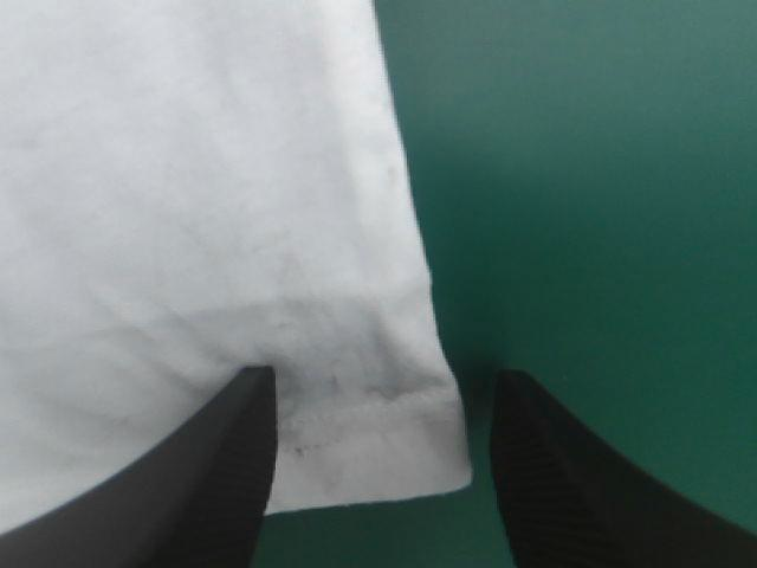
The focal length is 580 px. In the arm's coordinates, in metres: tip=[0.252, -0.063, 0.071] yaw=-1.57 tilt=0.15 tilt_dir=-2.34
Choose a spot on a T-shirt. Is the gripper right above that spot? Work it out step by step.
T-shirt: at (367, 450)
Going straight down, the gripper lands at: (383, 410)
Gap right in the picture ~ -0.003 m
Gap up in the picture ~ -0.010 m
Picture right, in the arm's axes = (cos(yaw), sin(yaw)) = (cos(-1.57), sin(-1.57)) = (0.001, -1.000)
Picture up, in the arm's axes = (-sin(yaw), cos(yaw)) = (1.000, 0.001)
Move = gap right * picture right + gap up * picture up = -0.003 * (0.001, -1.000) + (-0.010) * (1.000, 0.001) = (-0.010, 0.003) m
Goal = tip + move = (0.252, -0.063) + (-0.010, 0.003) = (0.242, -0.060) m
Length of the move = sqrt((-0.010)**2 + 0.003**2) = 0.010 m
Lined up (within 0.02 m)? 0.010 < 0.02, so yes
